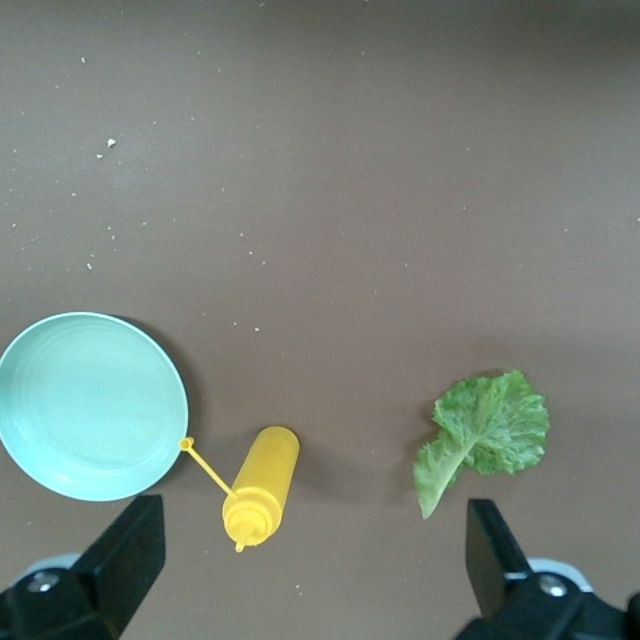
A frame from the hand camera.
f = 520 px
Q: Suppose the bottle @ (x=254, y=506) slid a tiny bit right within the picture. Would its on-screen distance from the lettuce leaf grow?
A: no
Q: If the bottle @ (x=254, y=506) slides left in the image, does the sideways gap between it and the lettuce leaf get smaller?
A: no
